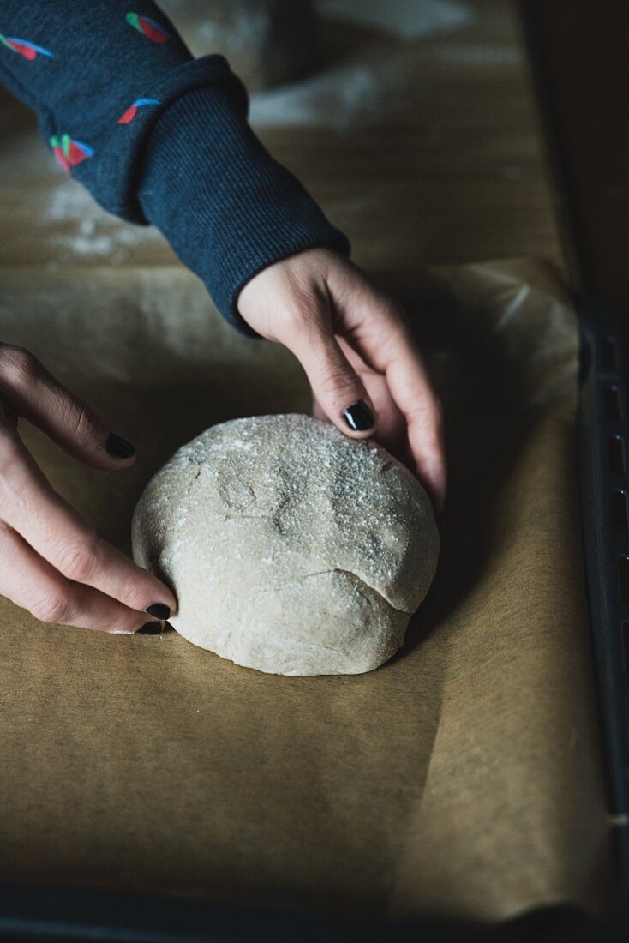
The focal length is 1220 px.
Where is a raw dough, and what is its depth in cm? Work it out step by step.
Position in the image: (288, 545)
Opposite edges: (140, 497), (426, 591)
Span in pixels = sqrt((426 - 140)**2 + (591 - 497)**2) = 301 px
Real span ~ 16.0 cm
Distance from the camera = focal length * real span / span in pixels = 1220 * 16.0 / 301 = 64.9 cm
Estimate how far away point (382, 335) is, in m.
0.722
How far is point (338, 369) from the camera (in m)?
0.683
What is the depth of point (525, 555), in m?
0.678
